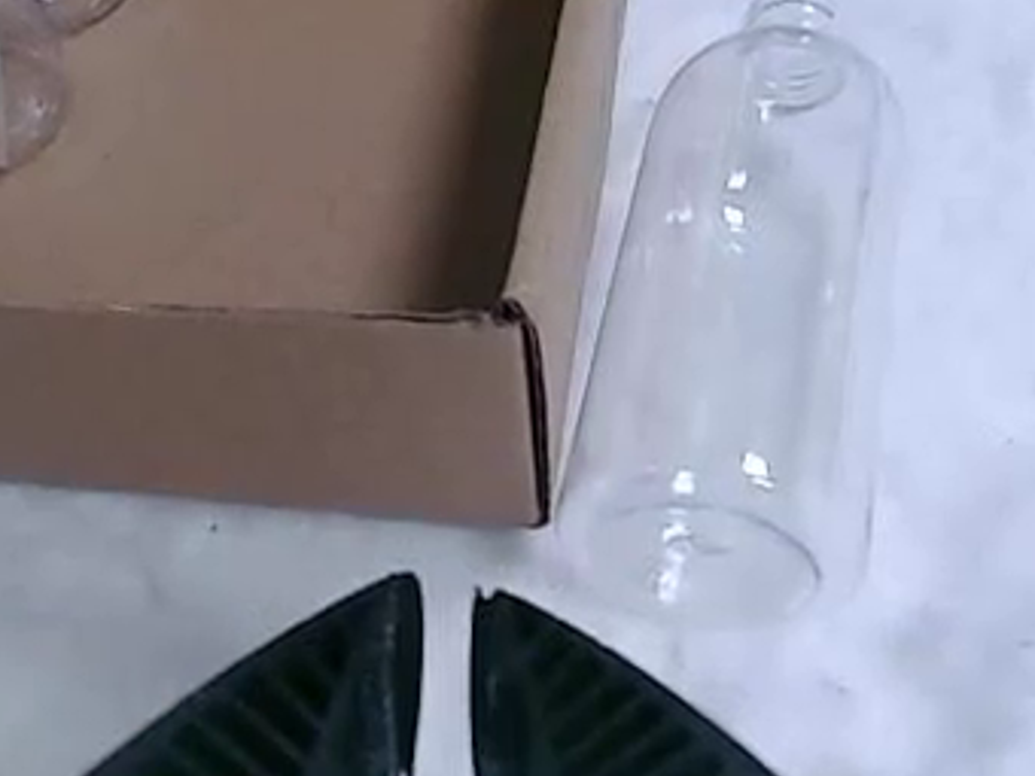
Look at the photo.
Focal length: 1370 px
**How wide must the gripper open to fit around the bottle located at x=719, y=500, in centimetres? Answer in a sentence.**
The span of the bottle located at x=719, y=500 from edge to edge is 4.6 centimetres.

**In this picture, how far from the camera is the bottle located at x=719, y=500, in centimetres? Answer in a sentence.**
The bottle located at x=719, y=500 has a depth from the camera of 21.9 centimetres.

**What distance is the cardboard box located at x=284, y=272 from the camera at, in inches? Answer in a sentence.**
The camera sees the cardboard box located at x=284, y=272 at a depth of 9.9 inches.

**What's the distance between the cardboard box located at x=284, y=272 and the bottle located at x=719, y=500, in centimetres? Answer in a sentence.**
The cardboard box located at x=284, y=272 and the bottle located at x=719, y=500 are 9.1 centimetres apart.

